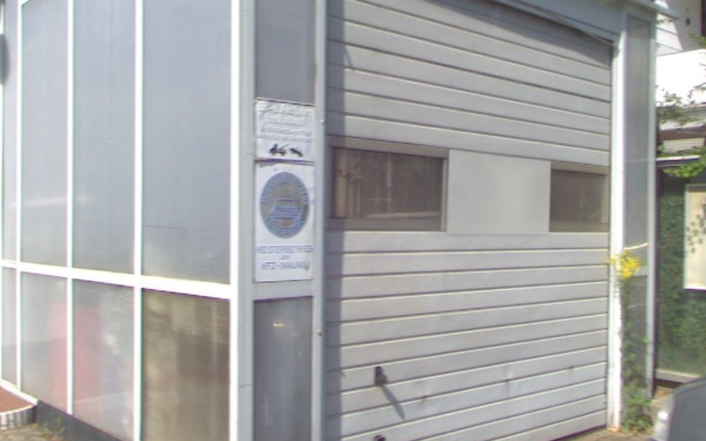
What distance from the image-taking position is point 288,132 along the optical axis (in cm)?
379

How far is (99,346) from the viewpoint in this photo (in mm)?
4986

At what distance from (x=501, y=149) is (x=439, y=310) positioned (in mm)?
1194

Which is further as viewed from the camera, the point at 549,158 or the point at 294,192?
the point at 549,158

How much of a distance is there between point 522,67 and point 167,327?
9.61ft

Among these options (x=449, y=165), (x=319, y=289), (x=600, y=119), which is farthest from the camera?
(x=600, y=119)

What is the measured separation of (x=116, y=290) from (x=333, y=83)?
1.91m

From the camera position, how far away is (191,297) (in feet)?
13.0

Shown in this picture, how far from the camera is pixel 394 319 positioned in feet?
14.4

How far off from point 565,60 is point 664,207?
1.83m

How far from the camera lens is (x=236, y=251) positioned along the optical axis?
3.62m

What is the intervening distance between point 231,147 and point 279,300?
78cm

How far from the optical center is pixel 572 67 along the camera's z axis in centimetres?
563

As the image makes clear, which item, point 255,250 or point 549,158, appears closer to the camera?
point 255,250

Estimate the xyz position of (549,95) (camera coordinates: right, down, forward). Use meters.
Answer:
(1.42, -0.87, 5.46)

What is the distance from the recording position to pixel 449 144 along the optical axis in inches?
186

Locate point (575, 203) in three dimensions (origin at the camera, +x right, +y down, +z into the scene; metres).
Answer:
(2.06, -0.15, 7.02)

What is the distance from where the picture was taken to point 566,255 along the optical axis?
5.63 metres

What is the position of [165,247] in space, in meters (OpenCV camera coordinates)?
(-1.06, 0.14, 4.18)

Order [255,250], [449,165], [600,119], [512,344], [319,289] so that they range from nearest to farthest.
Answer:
[255,250]
[319,289]
[449,165]
[512,344]
[600,119]

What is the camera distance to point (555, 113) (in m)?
5.53

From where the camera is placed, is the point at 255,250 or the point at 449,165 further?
the point at 449,165

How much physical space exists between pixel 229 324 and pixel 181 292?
41cm
